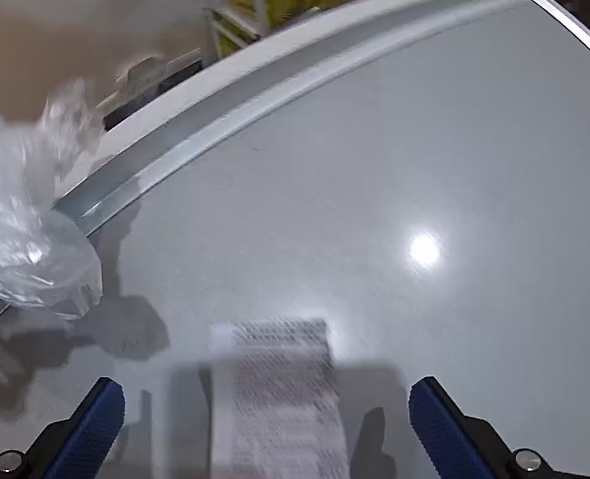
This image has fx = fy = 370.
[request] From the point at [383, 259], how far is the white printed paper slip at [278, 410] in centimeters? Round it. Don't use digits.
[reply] seven centimetres
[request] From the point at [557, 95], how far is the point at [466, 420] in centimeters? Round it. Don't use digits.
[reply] twenty-three centimetres
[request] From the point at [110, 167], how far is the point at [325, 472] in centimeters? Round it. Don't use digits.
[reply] sixteen centimetres
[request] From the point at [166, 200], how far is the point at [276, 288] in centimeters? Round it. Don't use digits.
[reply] seven centimetres
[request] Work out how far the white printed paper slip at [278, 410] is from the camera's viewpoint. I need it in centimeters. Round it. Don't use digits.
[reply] thirteen centimetres
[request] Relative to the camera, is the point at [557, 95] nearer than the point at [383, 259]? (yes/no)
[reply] no
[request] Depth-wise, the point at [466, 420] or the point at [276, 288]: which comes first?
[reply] the point at [466, 420]
